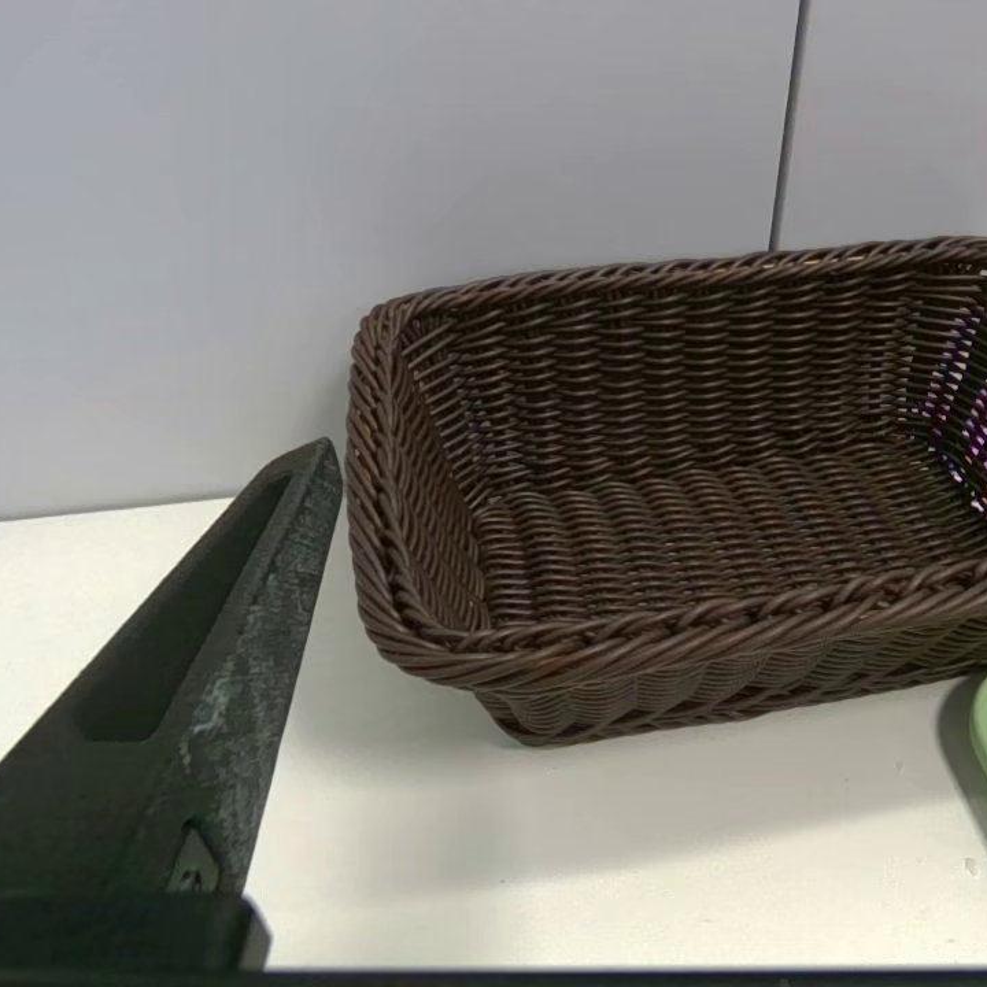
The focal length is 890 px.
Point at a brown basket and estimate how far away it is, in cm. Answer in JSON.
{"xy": [680, 447], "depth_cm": 42.4}
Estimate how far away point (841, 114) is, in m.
0.355
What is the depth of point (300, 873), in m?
0.297
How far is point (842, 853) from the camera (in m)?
0.297
